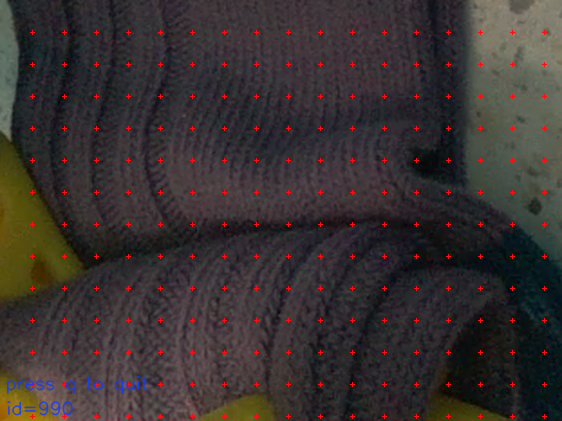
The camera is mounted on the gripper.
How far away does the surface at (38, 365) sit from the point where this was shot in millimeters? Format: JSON {"estimate_mm": 106}
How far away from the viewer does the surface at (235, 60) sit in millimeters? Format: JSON {"estimate_mm": 108}
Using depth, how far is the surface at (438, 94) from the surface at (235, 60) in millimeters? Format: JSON {"estimate_mm": 32}
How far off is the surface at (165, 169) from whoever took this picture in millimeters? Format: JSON {"estimate_mm": 109}
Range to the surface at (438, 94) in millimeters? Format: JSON {"estimate_mm": 96}
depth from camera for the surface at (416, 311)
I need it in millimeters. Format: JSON {"estimate_mm": 79}
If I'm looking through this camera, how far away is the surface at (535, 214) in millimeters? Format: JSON {"estimate_mm": 94}
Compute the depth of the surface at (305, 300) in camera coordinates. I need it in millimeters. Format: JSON {"estimate_mm": 83}
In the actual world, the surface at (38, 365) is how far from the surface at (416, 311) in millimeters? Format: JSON {"estimate_mm": 57}
